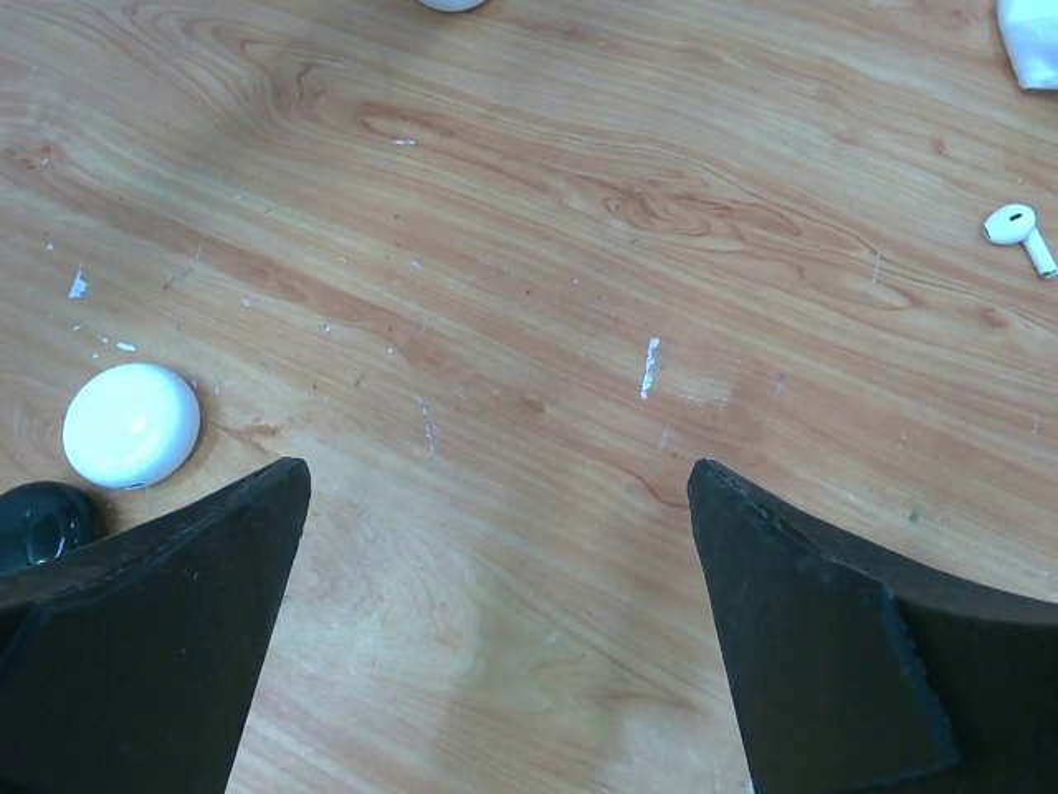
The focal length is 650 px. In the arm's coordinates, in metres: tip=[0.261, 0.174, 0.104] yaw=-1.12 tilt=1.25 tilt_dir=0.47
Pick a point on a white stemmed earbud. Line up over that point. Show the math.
White stemmed earbud: pixel (1012, 224)
Where the gripper would land: (521, 539)
Gap right in the image: about 0.197 m
Gap up in the image: about 0.119 m
Image right, in the arm's axes = (cos(yaw), sin(yaw)) = (cos(-1.12), sin(-1.12)) = (0.436, -0.900)
Image up, in the arm's axes = (-sin(yaw), cos(yaw)) = (0.900, 0.436)
Move = gap right * image right + gap up * image up = 0.197 * (0.436, -0.900) + 0.119 * (0.900, 0.436) = (0.193, -0.125) m
Goal = tip + move = (0.261, 0.174) + (0.193, -0.125) = (0.454, 0.049) m
Distance to move = sqrt(0.193^2 + (-0.125)^2) = 0.230 m
Lined up before moving (within 0.02 m)? 0.230 >= 0.02, so no
